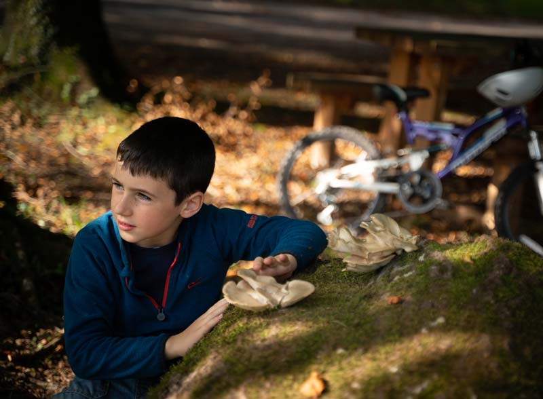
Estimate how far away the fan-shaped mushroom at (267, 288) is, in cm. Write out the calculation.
Edges: (224, 283), (303, 299)
Actual size ≈ 25.0 cm
Apparent size = √((303 - 224)² + (299 - 283)²) = 81 px
Focal length ≈ 650 px
Depth = focal length · actual size / apparent size = 650 · 25.0 / 81 = 200.6 cm
